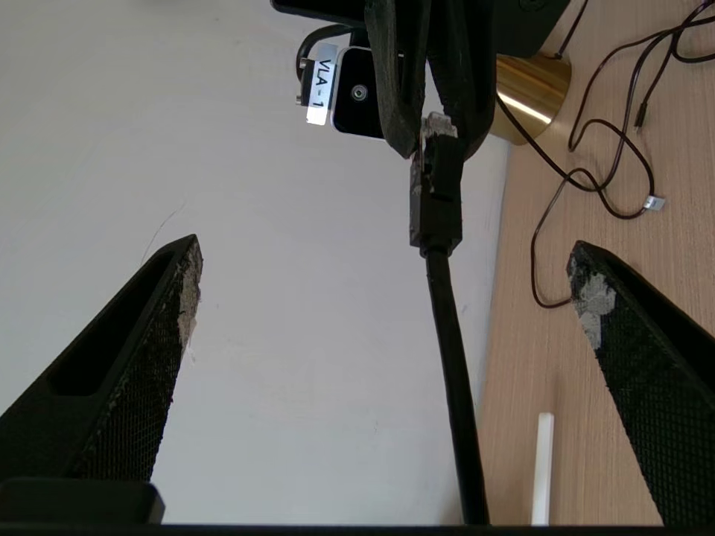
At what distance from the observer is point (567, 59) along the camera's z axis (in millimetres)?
642

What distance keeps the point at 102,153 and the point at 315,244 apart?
24.2cm

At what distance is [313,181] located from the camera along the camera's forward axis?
0.573 m

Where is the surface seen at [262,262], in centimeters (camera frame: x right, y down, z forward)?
(-10.2, -0.6, 51.7)

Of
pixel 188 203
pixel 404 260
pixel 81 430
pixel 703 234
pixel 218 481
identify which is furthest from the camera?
pixel 404 260

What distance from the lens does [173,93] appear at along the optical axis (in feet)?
1.788

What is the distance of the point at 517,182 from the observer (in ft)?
2.131

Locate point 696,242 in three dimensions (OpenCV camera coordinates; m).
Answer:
(0.259, -0.020, 0.371)

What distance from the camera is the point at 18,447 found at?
0.161 feet

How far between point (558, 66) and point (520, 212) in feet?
0.625

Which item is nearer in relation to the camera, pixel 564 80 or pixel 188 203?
pixel 188 203

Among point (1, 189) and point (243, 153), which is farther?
point (243, 153)

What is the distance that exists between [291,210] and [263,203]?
33 millimetres

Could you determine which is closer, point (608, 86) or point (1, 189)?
point (1, 189)

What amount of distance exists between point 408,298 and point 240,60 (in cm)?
35.8

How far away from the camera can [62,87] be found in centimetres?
50.0

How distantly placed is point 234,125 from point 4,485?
1.837ft

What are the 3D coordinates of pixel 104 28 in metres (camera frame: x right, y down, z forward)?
(-0.287, -0.272, 0.539)

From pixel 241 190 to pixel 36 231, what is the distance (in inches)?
8.04

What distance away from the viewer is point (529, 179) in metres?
0.621

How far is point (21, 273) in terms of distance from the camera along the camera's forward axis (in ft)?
1.412

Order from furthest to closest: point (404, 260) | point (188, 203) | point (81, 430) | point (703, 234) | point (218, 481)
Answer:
point (404, 260) > point (188, 203) > point (218, 481) > point (703, 234) > point (81, 430)

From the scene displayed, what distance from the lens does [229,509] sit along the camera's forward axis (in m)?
0.428
